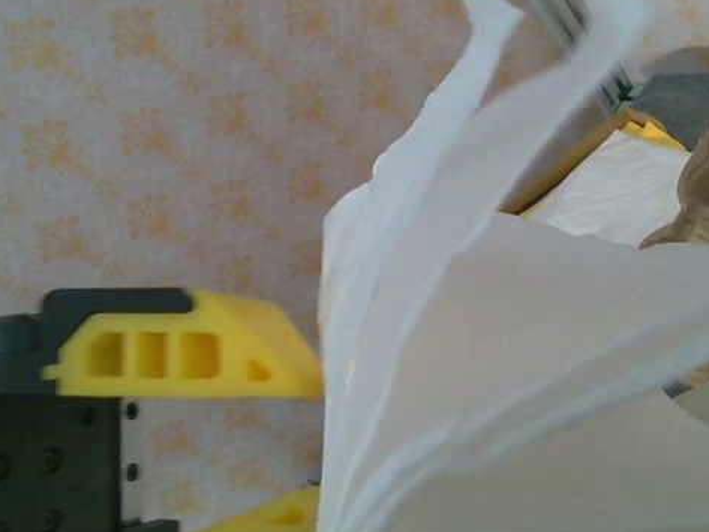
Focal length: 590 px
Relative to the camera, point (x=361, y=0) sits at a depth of 68.7 centimeters.
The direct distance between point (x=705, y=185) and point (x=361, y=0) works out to 41.7 centimeters.
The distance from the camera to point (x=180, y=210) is 65.4 centimeters.
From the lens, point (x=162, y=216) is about 64.7 centimeters away.
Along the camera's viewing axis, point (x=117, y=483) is 17.0 centimeters out.
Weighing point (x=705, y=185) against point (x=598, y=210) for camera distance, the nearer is point (x=705, y=185).
